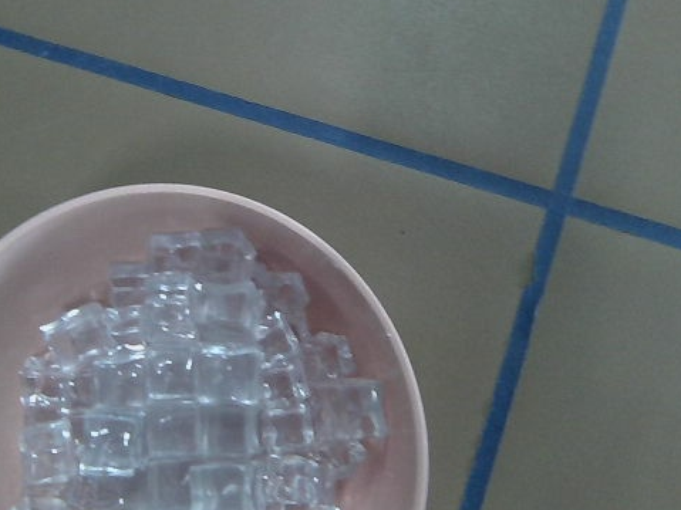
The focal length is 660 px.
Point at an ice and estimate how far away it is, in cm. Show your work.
Position in the image: (223, 495)
Edges: (191, 498), (256, 498)
Apparent size = 256 − 191 = 65 px
Real size ≈ 2.8 cm
Depth = focal length × real size ÷ apparent size = 660 × 2.8 ÷ 65 = 28.4 cm
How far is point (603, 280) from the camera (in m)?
0.334
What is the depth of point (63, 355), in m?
0.298
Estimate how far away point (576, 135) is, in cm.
34.3
